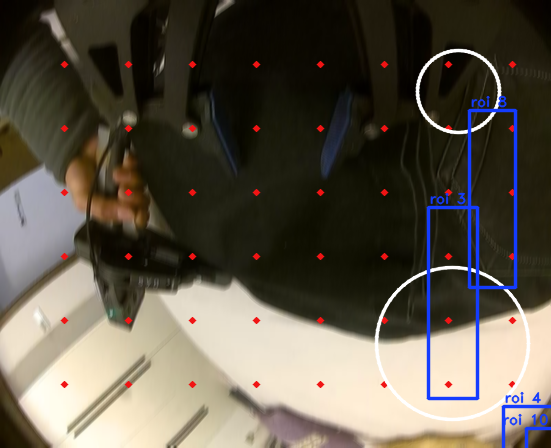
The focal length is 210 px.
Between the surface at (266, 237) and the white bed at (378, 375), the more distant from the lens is the white bed at (378, 375).
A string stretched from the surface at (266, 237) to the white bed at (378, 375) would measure 26.2 centimetres.
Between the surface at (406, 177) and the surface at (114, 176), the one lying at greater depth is the surface at (114, 176).
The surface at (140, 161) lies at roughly 15.9 centimetres from the camera.
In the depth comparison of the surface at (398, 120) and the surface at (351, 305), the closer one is the surface at (398, 120).
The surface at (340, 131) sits 8.0 centimetres from the camera.
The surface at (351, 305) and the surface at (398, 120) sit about 12.1 centimetres from each other.
